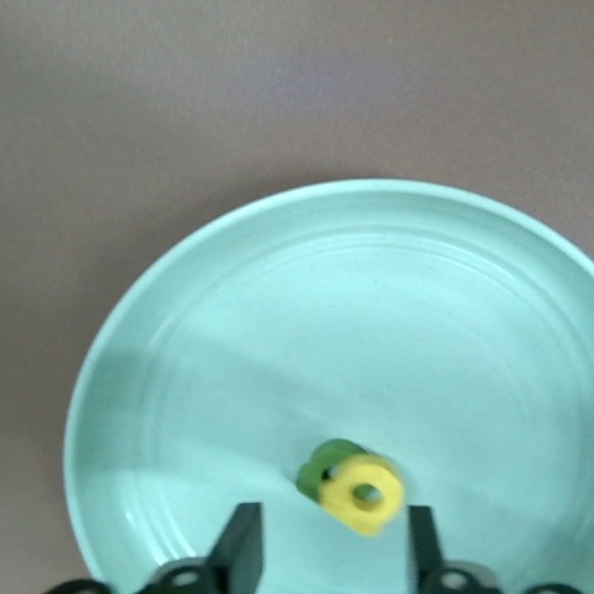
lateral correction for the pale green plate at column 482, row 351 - 0.049m right
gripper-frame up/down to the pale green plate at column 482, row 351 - 0.052m up
